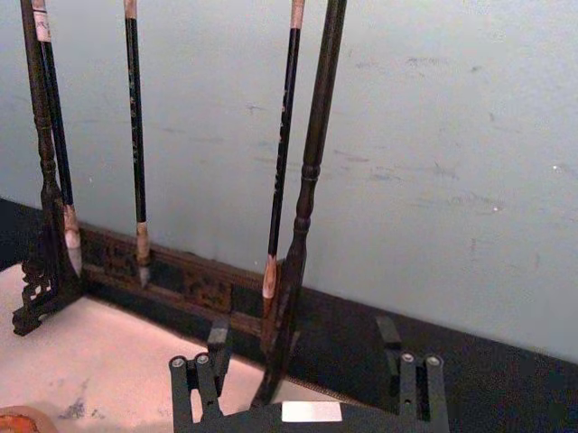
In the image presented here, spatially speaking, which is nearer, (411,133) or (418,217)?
(411,133)

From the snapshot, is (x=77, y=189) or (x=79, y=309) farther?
(x=77, y=189)

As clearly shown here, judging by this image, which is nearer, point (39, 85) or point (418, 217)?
point (39, 85)

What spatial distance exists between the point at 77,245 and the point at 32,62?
0.16m

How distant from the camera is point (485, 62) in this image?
325mm

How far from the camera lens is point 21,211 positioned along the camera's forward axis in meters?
0.59

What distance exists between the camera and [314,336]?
38.9 cm

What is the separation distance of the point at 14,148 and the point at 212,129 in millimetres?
383

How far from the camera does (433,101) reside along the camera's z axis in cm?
35.1

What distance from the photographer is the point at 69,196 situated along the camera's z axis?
0.32 meters

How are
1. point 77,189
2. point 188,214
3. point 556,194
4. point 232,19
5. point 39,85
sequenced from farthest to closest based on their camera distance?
point 77,189
point 188,214
point 232,19
point 556,194
point 39,85

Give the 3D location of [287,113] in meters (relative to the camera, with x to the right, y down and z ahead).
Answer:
(0.000, -0.067, 0.229)

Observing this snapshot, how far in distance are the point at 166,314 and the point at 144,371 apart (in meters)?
0.08

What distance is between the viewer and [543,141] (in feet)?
1.09

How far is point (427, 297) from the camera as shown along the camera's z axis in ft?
1.40

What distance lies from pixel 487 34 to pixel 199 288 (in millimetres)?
346

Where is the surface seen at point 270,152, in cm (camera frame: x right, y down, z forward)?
(-2.0, -7.7, 43.0)

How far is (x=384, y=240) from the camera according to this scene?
0.42 m

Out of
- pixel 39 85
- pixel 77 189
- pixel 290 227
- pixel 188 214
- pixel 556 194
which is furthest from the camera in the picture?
pixel 77 189

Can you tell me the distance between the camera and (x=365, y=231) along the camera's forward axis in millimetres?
424

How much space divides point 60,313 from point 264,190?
26.5 cm

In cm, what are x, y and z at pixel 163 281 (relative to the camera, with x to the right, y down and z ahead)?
(-11.6, 6.2, 33.6)

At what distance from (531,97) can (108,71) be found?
0.49 meters
